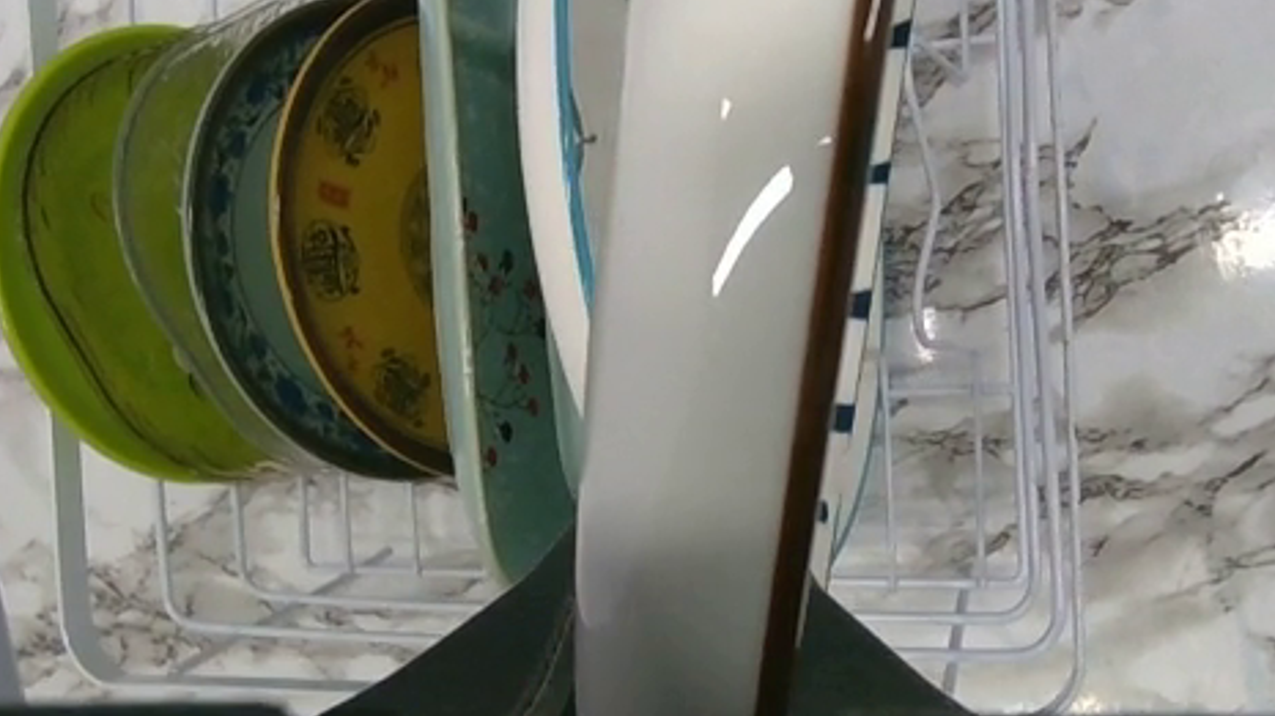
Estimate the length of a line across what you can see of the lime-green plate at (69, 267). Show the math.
Physical span ≈ 12.9 cm
Edges: (70, 46), (141, 474)
Apparent span = √((141 − 70)² + (474 − 46)²) = 434 px
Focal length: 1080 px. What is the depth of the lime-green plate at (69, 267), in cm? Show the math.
Depth = focal length × physical span / apparent span = 1080 × 12.9 / 434 = 32.1 cm
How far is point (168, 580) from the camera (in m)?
0.463
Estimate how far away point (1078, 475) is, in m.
0.357
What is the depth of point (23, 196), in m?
0.296
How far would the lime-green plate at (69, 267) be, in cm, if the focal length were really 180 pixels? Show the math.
Depth = focal length × physical span / apparent span = 180 × 12.9 / 434 = 5.4 cm
